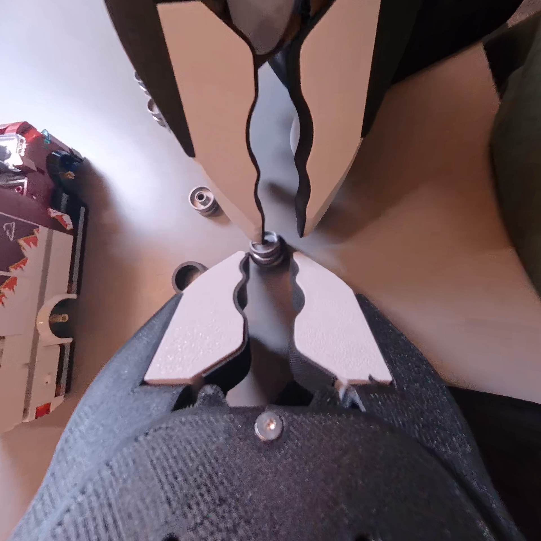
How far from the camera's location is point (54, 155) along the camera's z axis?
159mm

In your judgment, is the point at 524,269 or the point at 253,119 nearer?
the point at 524,269

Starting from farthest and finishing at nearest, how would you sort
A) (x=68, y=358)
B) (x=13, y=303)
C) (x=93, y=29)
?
(x=93, y=29) > (x=68, y=358) > (x=13, y=303)

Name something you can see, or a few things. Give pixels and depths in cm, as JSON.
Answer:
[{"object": "green upholstered seat", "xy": [521, 175], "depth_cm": 12.7}, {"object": "smooth pale table", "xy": [88, 73], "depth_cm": 19.7}]

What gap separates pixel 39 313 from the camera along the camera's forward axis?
0.442ft

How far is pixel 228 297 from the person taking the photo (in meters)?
0.09

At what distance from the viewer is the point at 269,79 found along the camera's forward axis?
0.17 m

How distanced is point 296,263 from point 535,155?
5.52 inches

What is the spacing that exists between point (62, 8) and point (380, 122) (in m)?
0.31

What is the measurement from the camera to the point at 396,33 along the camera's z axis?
7.7 centimetres

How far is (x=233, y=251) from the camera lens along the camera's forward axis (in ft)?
0.51

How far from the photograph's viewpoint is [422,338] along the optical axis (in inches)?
5.17

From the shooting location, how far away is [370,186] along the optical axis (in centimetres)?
15.1

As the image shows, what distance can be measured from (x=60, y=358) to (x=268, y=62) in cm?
25.5

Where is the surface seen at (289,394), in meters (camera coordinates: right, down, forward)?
(0.011, 0.070, 0.128)

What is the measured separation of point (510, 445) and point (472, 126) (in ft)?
0.60

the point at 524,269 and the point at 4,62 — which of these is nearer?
the point at 524,269

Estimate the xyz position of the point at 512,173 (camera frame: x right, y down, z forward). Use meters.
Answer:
(0.140, -0.056, 0.131)
